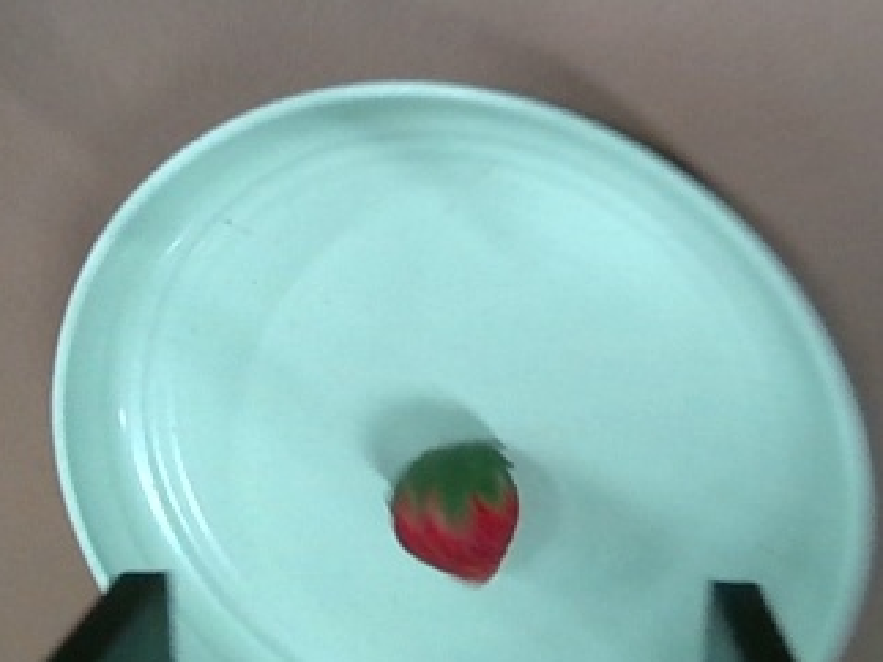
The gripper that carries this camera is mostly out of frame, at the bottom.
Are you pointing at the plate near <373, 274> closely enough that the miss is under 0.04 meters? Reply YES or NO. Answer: NO
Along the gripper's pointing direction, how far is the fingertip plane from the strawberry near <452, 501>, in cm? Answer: Close to 8.6 centimeters.
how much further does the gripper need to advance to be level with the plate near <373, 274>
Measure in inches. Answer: The plate near <373, 274>: 3.7 inches.
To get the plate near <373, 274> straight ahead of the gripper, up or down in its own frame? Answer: Shift up.
